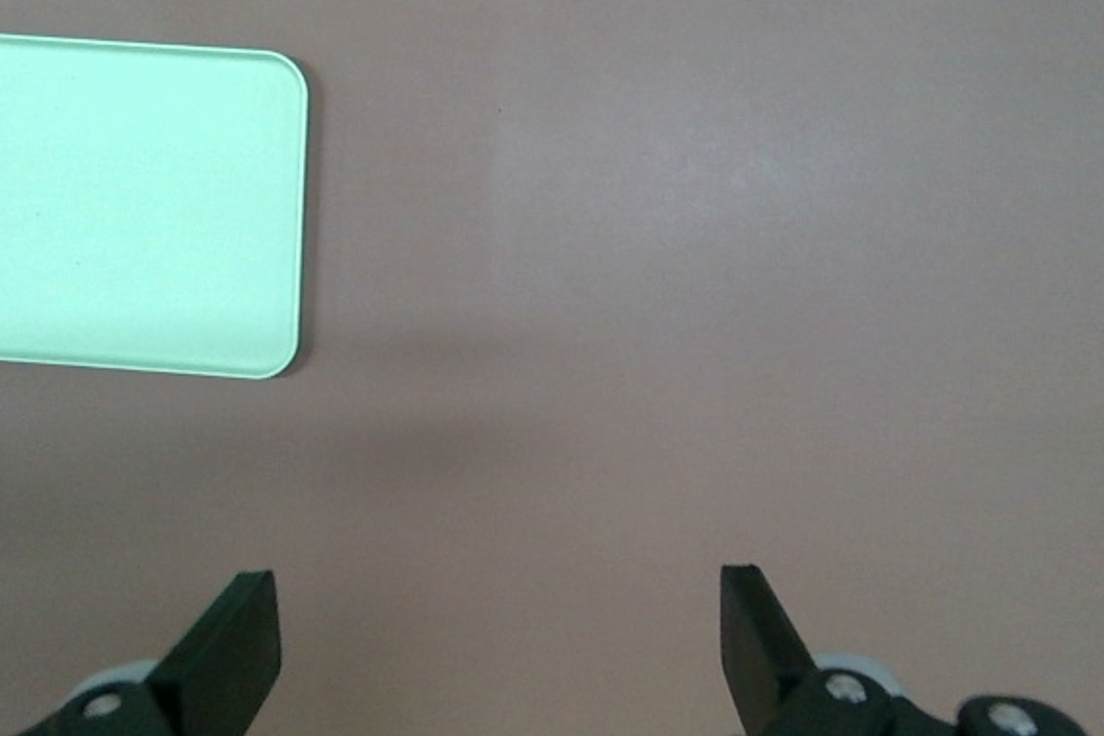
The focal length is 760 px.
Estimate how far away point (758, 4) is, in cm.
59.3
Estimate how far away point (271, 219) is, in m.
0.615
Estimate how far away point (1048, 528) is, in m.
0.624
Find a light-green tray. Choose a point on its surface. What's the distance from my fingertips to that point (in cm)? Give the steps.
Where the fingertips would meet: at (500, 579), depth ≈ 16.4 cm
Light-green tray: at (113, 184), depth ≈ 61.5 cm
Forward = object depth - fingertip depth = 61.5 - 16.4 = 45.1 cm
Right of the fingertips ≈ -34.8 cm
Down from the fingertips ≈ -15.9 cm
Distance = √(forward² + right² + down²) = √(45.1² + (-34.8)² + (-15.9)²) = 59.1 cm
